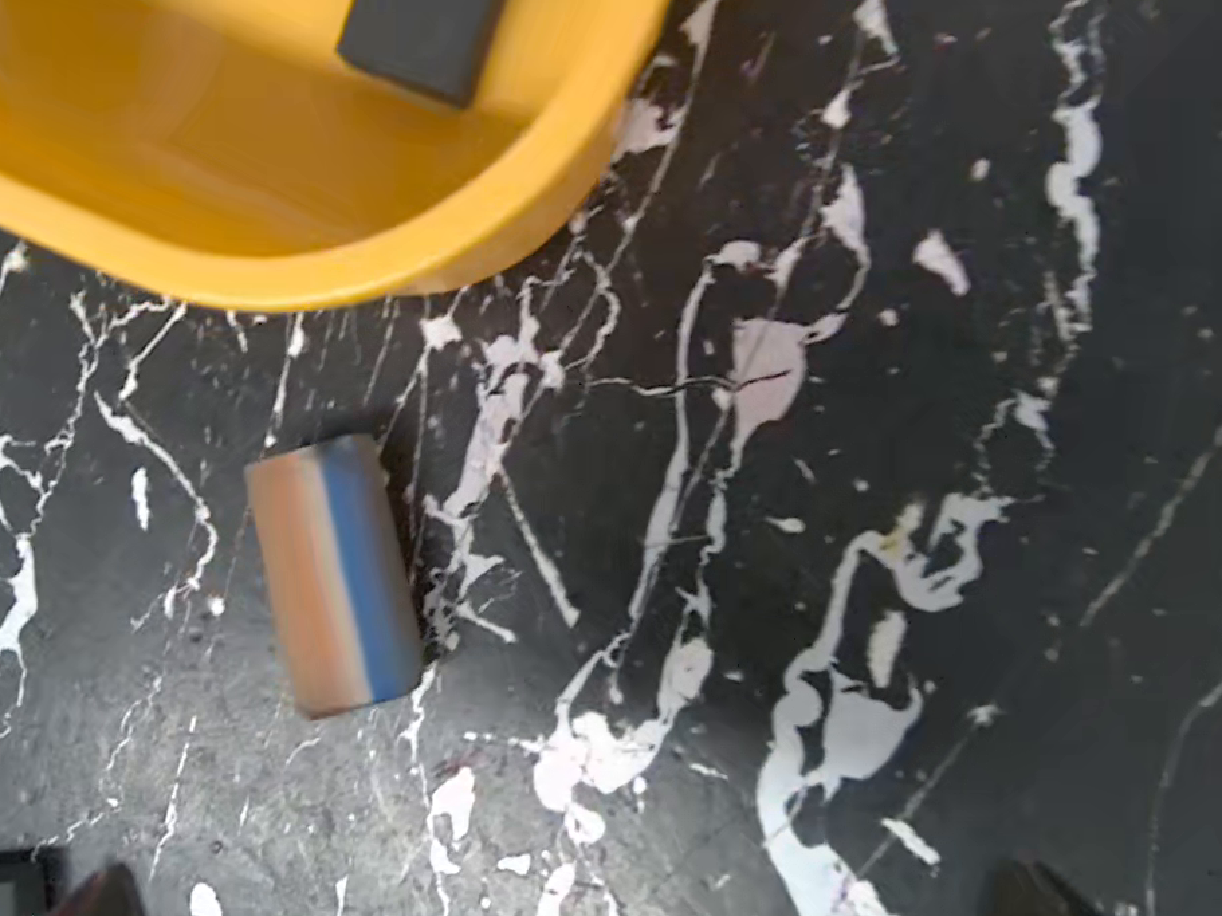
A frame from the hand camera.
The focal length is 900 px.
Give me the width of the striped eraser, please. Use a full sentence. Edge to edge, the striped eraser spans 0.025 m.
